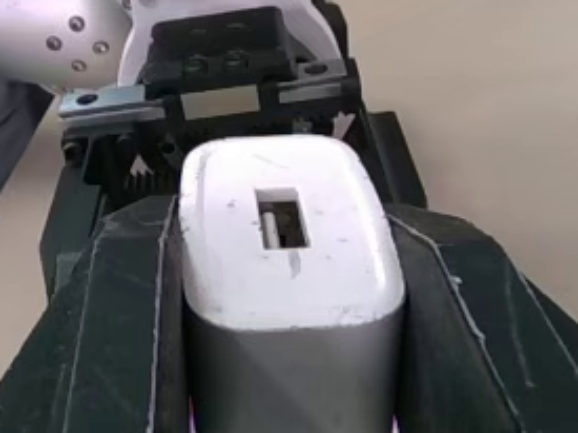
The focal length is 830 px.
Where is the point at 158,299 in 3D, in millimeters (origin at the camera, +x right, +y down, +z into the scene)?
(-11, 7, 72)

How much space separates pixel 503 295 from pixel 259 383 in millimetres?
25

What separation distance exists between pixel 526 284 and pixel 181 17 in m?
0.15

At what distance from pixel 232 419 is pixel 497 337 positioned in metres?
0.03

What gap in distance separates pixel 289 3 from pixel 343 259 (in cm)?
14.1

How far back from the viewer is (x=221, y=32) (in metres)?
0.20

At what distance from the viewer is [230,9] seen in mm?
210

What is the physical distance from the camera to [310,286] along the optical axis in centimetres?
8.2

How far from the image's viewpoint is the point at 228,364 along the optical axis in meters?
0.08

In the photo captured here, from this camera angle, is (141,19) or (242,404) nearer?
(242,404)

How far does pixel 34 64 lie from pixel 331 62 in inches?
5.81

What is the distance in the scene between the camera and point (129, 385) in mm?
63

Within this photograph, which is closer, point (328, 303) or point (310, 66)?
point (328, 303)

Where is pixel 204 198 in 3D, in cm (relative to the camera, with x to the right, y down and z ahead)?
(-1.0, -0.2, 9.3)

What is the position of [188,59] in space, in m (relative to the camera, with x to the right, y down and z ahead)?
(-0.024, -0.038, 0.197)

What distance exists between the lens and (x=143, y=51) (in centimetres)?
22.2

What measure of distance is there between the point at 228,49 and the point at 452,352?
0.457 ft

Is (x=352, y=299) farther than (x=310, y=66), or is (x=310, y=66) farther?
(x=310, y=66)

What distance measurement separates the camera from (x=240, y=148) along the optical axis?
0.334ft

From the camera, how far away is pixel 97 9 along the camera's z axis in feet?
0.96

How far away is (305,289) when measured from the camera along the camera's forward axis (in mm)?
82
